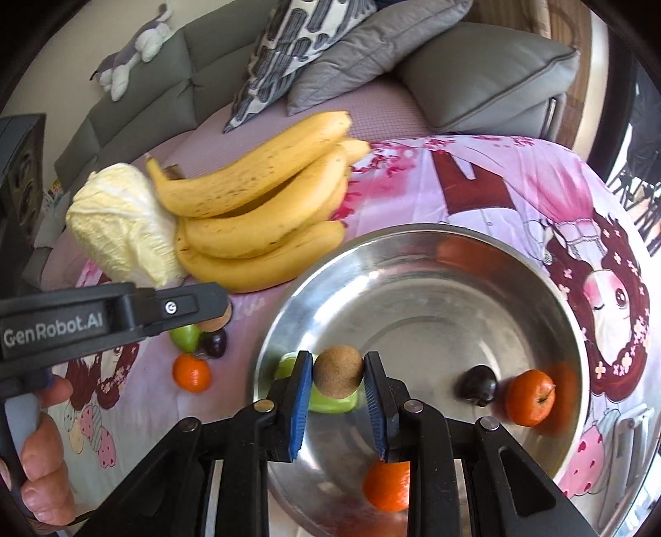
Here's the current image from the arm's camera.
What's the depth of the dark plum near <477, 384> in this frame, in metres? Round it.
0.13
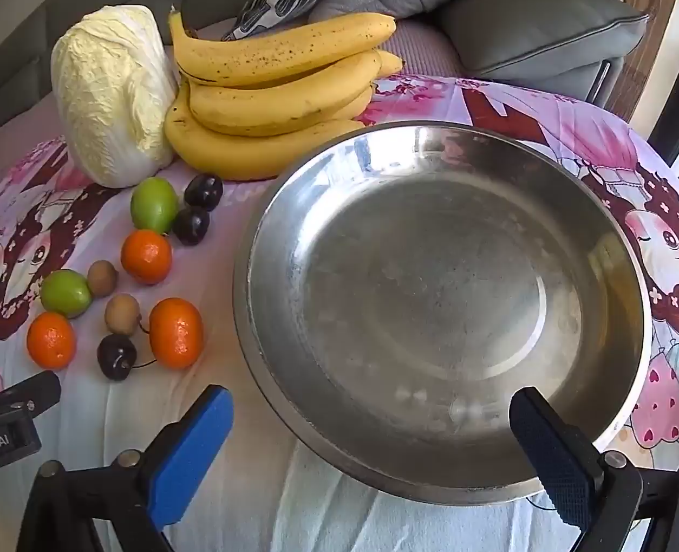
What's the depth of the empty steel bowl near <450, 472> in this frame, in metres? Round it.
0.12
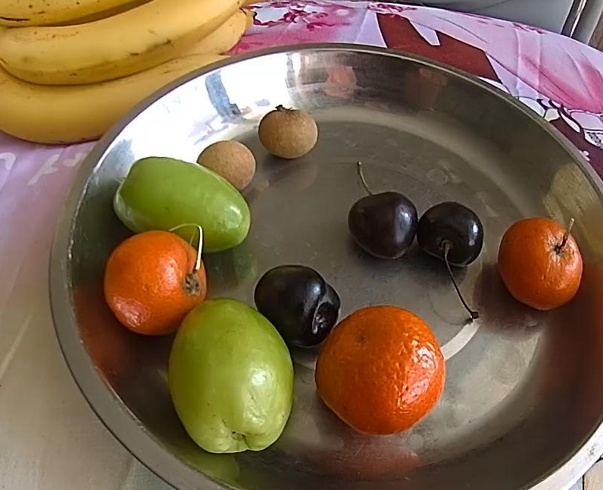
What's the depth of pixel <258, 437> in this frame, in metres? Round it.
0.12
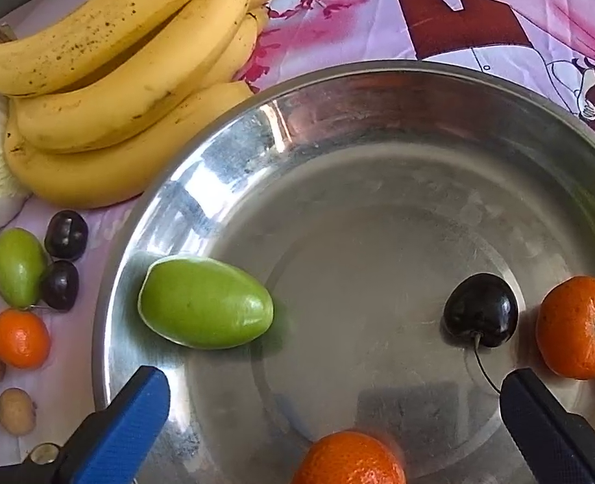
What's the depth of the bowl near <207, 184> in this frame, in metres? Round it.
0.18
